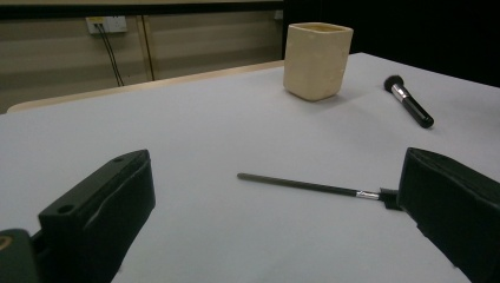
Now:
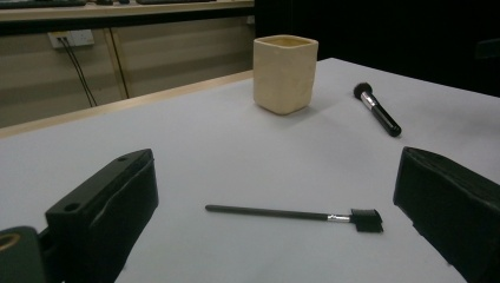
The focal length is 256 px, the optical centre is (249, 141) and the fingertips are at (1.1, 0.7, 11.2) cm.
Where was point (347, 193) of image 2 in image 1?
[375, 173]
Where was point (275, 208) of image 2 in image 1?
[304, 181]
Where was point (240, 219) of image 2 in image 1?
[270, 188]
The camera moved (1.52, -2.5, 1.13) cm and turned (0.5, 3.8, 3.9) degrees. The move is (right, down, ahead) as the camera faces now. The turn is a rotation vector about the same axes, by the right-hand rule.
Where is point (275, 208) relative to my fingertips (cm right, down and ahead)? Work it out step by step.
In image 1: (304, 181)
Lens distortion: small
Corrected for the turn = (304, 181) rotated by (-0.5, -3.8, -3.9) degrees = (289, 180)
Shift in y = 180 − 208 = -28 px
Pixels from centre = 180 − 141 = 39 px
Depth = (focal length × move down − pixels from centre × move ahead) ÷ shift = (256 × (-2.5) − 39 × 1.13) ÷ (-28) = (-640 − 44.07) ÷ (-28) = -684.07 ÷ (-28) = 24.4 cm
Right of the camera = (x − centre x) × depth ÷ focal length = (275 − 249) × 24.4 ÷ 256 = 2.5 cm
Down from the camera = (y − centre y) × depth ÷ focal length = (208 − 141) × 24.4 ÷ 256 = 6.4 cm
Offset = (right, down, depth) − fingertips = (2.5, 6.4, 24.4) − (1.1, 0.7, 11.2) = (1.4, 5.7, 13.2) cm
If I closed now, would that point be between the fingertips? no
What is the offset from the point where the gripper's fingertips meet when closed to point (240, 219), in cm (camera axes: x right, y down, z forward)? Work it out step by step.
In image 1: (270, 188)
Lens distortion: small
Corrected for the turn = (270, 188) rotated by (-0.5, -3.8, -3.9) degrees = (256, 189)
Shift in y = 189 − 219 = -30 px
Pixels from centre = 189 − 141 = 48 px
Depth = (focal length × move down − pixels from centre × move ahead) ÷ shift = (256 × (-2.5) − 48 × 1.13) ÷ (-30) = (-640 − 54.24) ÷ (-30) = -694.24 ÷ (-30) = 23.1 cm
Right of the camera = (x − centre x) × depth ÷ focal length = (240 − 249) × 23.1 ÷ 256 = -0.8 cm
Down from the camera = (y − centre y) × depth ÷ focal length = (219 − 141) × 23.1 ÷ 256 = 7.0 cm
Offset = (right, down, depth) − fingertips = (-0.8, 7.0, 23.1) − (1.1, 0.7, 11.2) = (-1.9, 6.3, 11.9) cm
If I closed now, would that point be between the fingertips? no
